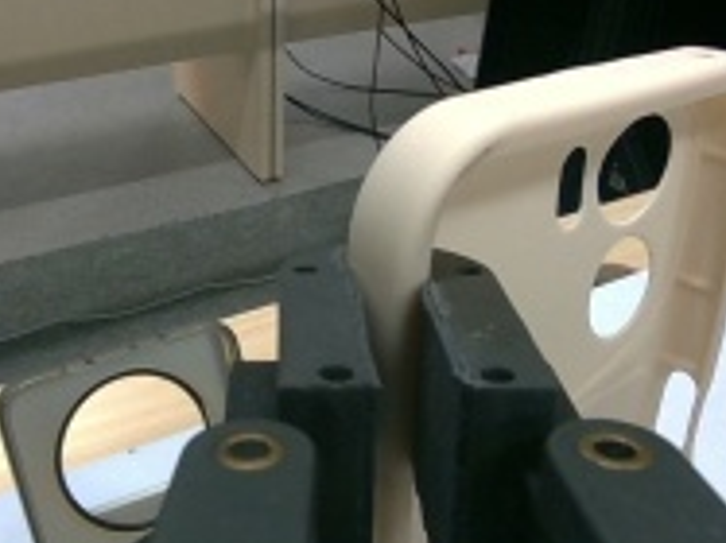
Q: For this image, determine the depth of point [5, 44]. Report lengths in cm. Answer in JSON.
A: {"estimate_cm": 148.5}
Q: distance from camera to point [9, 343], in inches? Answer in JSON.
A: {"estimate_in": 57.6}
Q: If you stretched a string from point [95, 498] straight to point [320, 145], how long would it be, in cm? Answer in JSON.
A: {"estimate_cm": 176.6}
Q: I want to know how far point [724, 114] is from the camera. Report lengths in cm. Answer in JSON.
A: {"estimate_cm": 18.8}
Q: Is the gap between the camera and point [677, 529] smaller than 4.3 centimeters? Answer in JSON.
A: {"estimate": false}
